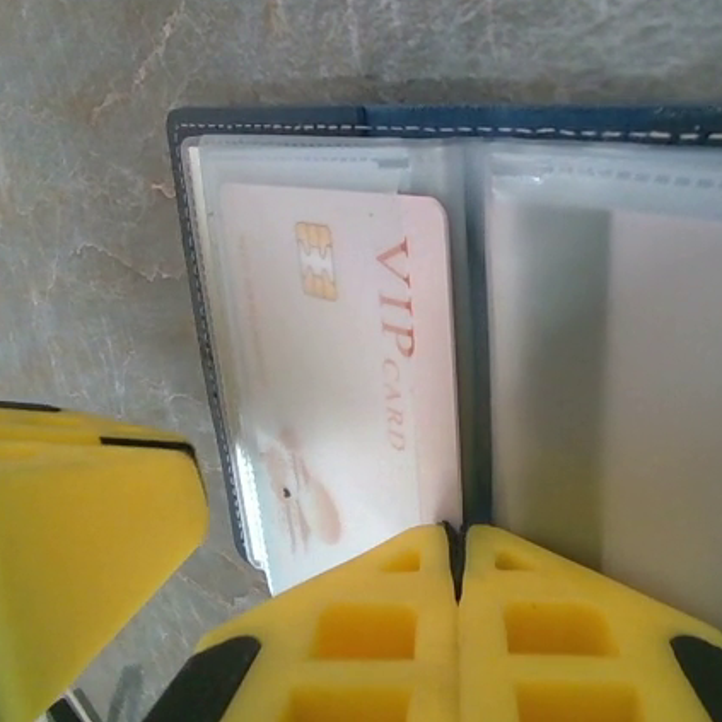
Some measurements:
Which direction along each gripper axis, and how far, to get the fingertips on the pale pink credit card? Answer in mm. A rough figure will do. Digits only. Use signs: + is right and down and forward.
-19, -33, 22
